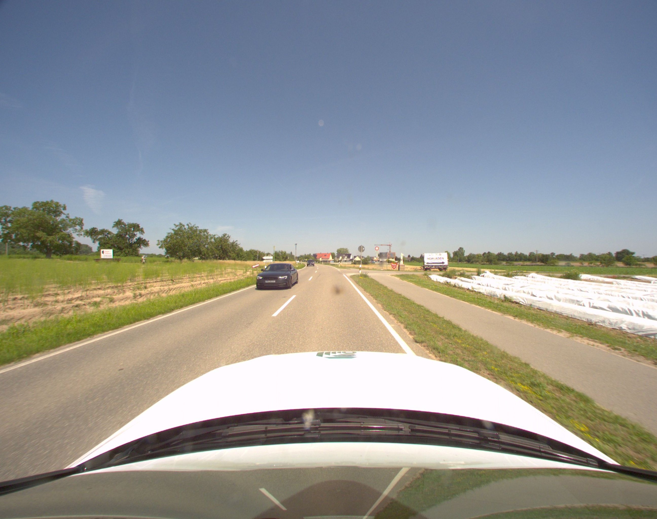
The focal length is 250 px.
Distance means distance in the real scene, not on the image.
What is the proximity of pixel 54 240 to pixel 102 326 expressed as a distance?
7603 cm

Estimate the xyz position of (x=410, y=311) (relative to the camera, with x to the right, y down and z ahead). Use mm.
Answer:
(2294, 1555, 7316)

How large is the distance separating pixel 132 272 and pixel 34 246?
75.5 meters

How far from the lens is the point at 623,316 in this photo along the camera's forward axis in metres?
7.75

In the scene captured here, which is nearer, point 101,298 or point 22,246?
point 101,298

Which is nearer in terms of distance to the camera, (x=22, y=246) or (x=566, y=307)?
(x=566, y=307)

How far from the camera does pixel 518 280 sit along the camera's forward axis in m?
21.0

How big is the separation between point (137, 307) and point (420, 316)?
8813 mm

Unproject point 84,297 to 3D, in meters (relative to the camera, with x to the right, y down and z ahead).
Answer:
(-10.99, 1.71, 10.88)

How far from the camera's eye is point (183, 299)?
29.5 feet

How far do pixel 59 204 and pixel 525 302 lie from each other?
300 ft

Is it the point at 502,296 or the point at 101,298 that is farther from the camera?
the point at 502,296

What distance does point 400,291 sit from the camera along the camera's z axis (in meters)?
13.3

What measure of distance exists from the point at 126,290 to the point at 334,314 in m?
12.7

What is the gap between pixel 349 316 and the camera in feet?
21.2

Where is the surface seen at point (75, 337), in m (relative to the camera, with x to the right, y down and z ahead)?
(-5.17, 1.58, 4.94)

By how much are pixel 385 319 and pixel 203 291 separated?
916cm

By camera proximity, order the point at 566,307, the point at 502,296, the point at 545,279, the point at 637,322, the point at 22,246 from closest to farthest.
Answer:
the point at 637,322 → the point at 566,307 → the point at 502,296 → the point at 545,279 → the point at 22,246

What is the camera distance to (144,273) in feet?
56.5

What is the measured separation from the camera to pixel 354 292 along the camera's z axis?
1131cm

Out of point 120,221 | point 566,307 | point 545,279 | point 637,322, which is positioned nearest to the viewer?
point 637,322

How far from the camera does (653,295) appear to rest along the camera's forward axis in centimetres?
1345

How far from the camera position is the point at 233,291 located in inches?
480
